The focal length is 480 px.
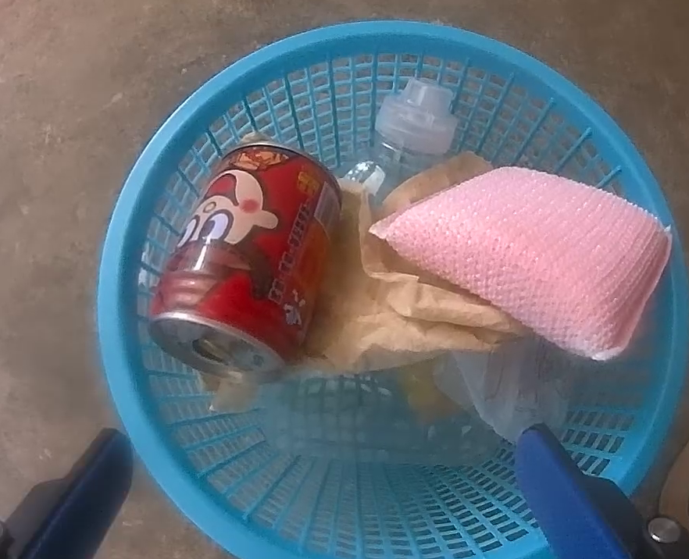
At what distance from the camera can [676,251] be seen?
17.7 centimetres

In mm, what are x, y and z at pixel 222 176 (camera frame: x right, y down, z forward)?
(-51, -43, 194)

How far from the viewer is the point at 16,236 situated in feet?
1.327

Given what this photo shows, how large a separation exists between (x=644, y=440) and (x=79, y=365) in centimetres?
41.1

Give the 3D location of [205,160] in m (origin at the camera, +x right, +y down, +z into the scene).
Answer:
(-0.063, -0.055, 0.208)

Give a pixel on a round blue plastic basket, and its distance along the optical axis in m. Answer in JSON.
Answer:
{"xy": [383, 528], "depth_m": 0.187}

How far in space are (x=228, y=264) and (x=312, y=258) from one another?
0.120 feet

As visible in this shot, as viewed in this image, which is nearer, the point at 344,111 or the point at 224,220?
the point at 224,220

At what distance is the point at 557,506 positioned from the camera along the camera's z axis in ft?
0.264

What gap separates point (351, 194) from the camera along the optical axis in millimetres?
216

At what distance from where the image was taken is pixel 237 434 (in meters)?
0.218

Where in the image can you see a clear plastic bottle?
(407, 126)

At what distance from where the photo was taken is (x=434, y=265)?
181 millimetres

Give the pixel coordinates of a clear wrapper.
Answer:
(510, 382)

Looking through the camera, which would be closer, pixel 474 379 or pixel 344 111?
pixel 474 379

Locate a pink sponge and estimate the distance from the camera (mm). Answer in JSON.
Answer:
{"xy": [533, 260], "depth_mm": 151}

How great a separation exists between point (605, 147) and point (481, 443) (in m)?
0.172

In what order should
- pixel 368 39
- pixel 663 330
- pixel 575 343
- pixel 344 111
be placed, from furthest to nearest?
pixel 344 111 → pixel 368 39 → pixel 663 330 → pixel 575 343

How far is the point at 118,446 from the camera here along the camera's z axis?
98mm

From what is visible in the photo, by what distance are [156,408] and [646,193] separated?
0.226 m

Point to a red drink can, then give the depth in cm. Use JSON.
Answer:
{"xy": [245, 256], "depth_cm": 17.0}

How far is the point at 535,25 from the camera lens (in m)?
0.486
